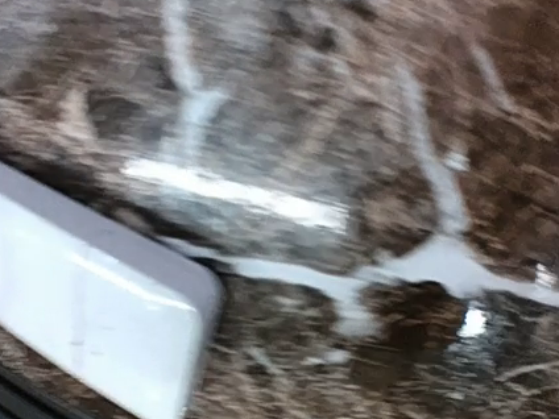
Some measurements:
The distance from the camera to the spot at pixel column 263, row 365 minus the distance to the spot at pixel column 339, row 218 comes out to two centimetres.
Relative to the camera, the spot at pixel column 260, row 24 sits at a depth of nine centimetres.
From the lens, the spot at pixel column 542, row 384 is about nine centimetres away.
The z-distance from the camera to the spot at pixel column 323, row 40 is nine centimetres.
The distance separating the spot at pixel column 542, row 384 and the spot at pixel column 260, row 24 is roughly eleven centimetres.
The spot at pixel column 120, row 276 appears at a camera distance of eleven centimetres.
